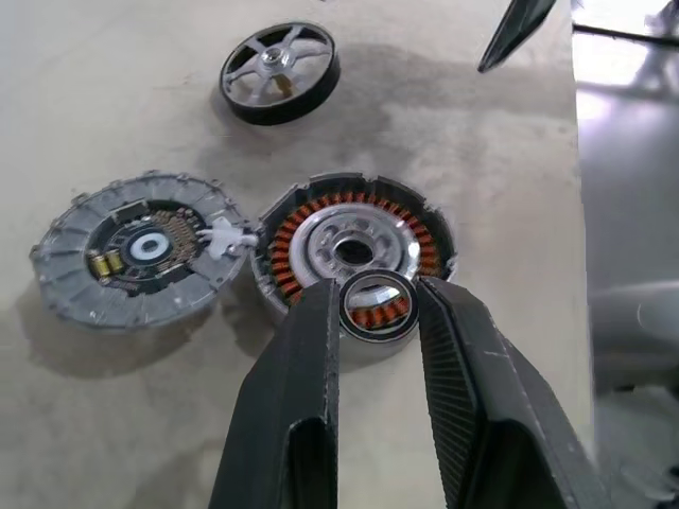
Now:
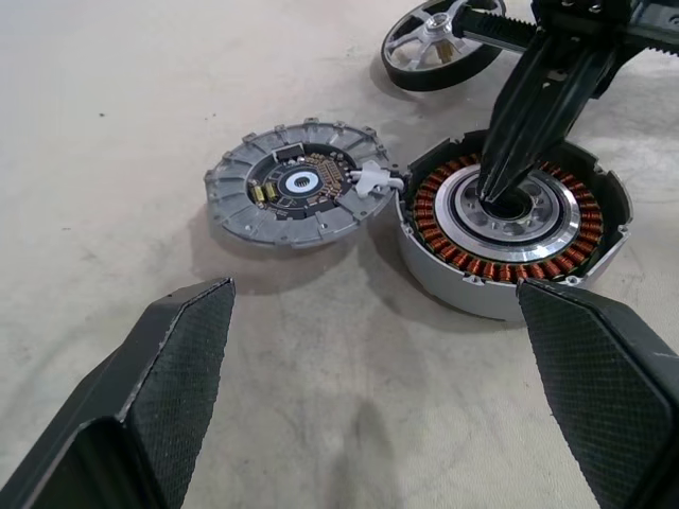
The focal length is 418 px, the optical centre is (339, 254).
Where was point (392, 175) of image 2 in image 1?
[244, 232]
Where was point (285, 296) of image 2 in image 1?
[149, 370]
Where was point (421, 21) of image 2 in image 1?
[256, 52]
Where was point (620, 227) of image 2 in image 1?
[448, 262]
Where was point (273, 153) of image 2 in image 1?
[112, 214]
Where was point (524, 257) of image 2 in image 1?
[377, 299]
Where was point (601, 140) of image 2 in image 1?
[429, 169]
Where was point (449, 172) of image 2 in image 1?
[300, 218]
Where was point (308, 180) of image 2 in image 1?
[156, 244]
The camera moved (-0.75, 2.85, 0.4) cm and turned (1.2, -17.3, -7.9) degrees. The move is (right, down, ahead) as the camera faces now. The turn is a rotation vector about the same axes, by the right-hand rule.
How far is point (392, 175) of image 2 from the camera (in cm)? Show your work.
In image 1: (244, 232)
Lens distortion: small
With the camera's turn undone = (244, 232) rotated by (-1.2, 17.3, 7.9) degrees = (375, 237)
Disparity in y = 237 − 175 = 62 px
Pixels from centre = 237 − 254 = -17 px
Depth = (focal length × move down − pixels from centre × move ahead) ÷ disparity = (418 × 2.85 − (-17) × 0.4) ÷ 62 = (1191.3 − (-6.8)) ÷ 62 = 1198.1 ÷ 62 = 19.3 cm
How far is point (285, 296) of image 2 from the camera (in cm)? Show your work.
In image 1: (149, 370)
Lens distortion: small
With the camera's turn undone = (149, 370) rotated by (-1.2, 17.3, 7.9) degrees = (273, 352)
Disparity in y = 352 − 296 = 56 px
Pixels from centre = 352 − 254 = 98 px
Depth = (focal length × move down − pixels from centre × move ahead) ÷ disparity = (418 × 2.85 − 98 × 0.4) ÷ 56 = (1191.3 − 39.2) ÷ 56 = 1152.1 ÷ 56 = 20.6 cm
